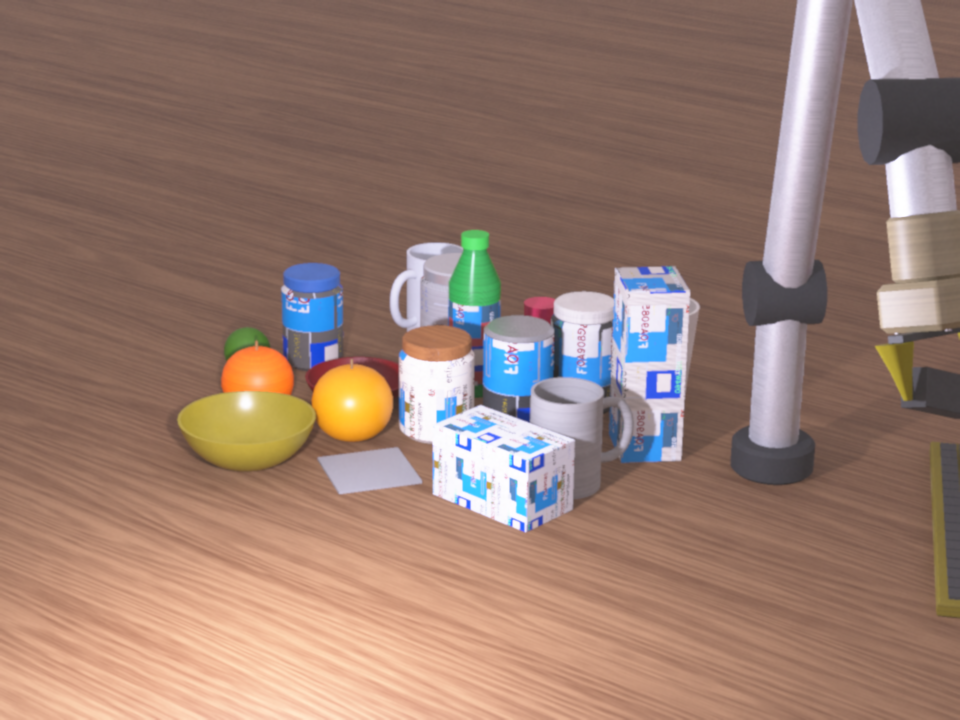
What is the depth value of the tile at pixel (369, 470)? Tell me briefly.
2.04 m from the camera.

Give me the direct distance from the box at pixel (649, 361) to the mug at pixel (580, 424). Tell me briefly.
It's about 0.12 m.

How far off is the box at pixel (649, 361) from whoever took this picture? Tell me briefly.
2.04 m or so.

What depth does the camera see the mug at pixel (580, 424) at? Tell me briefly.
I'd estimate 1.97 m.

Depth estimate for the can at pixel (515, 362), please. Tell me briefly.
Close to 2.10 m.

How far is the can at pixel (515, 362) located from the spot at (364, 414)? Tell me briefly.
Around 0.17 m.

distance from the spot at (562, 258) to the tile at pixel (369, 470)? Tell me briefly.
About 0.71 m apart.

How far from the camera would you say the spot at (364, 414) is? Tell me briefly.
Roughly 2.08 m.

